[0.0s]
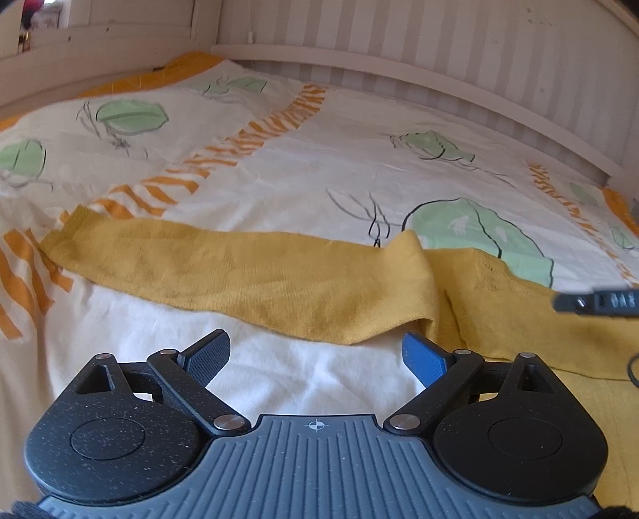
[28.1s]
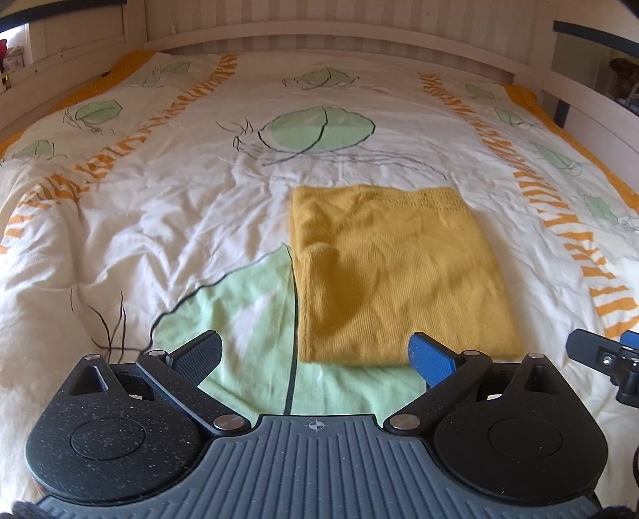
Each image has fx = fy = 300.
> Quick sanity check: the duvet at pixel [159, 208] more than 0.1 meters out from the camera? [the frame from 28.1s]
Yes
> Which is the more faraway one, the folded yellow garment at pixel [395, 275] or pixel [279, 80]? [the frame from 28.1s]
Pixel [279, 80]
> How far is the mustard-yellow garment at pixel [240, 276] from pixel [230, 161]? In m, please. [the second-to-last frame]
0.264 meters
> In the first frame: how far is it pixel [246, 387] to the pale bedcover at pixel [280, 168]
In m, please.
0.340 meters
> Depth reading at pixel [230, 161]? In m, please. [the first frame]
0.419 meters
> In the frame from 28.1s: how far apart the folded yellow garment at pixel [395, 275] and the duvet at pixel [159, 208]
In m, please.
0.299 meters
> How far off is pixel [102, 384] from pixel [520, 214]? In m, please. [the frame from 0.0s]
0.604 meters
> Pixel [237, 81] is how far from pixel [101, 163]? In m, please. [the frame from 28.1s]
0.632 meters
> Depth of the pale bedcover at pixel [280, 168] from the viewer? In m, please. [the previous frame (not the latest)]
0.420 meters
